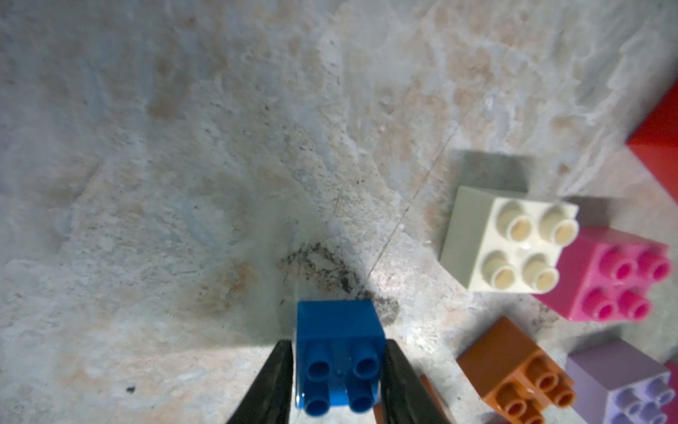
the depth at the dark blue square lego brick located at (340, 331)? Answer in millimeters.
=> 84mm
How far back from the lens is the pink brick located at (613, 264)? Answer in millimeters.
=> 88mm
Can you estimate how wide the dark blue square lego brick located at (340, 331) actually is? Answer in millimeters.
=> 29mm
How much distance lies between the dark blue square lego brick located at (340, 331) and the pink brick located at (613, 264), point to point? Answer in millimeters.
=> 105mm
